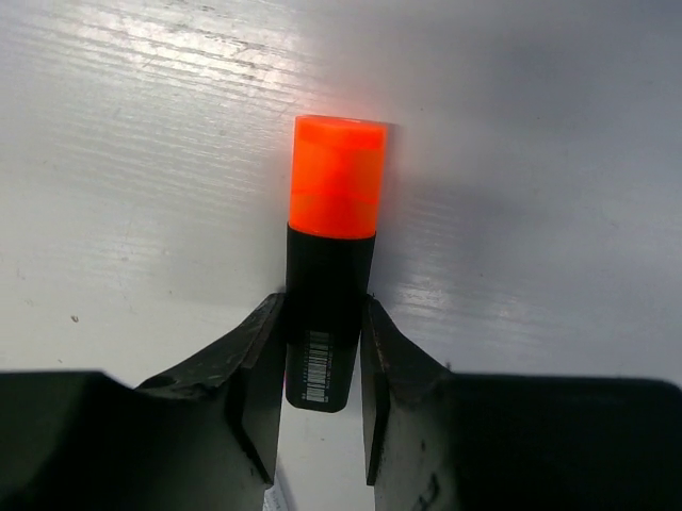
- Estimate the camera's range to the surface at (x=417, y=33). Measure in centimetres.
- 11.5 cm
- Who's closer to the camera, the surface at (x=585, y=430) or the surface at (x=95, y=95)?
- The surface at (x=585, y=430)
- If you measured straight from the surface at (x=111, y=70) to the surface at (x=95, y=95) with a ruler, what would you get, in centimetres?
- 0.9 cm
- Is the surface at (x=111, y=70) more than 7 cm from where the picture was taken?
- Yep
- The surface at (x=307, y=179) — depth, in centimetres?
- 11.9 cm
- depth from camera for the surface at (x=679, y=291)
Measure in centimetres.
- 14.6 cm
